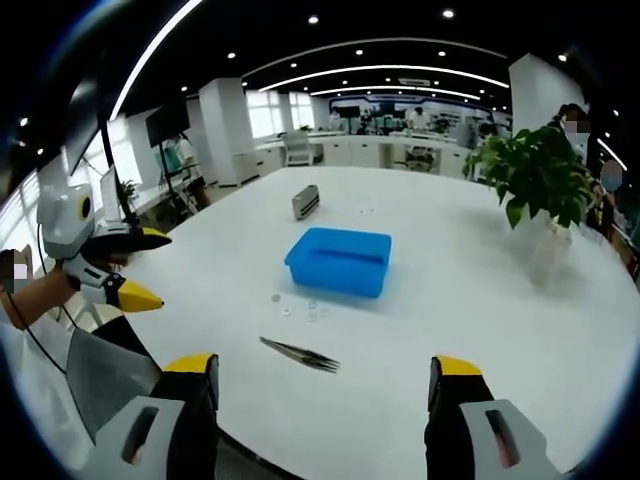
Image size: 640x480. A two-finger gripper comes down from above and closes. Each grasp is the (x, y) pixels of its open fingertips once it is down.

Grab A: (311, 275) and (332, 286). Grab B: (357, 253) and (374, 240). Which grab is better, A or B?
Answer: B

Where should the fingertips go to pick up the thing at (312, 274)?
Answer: [[374, 267], [397, 269]]

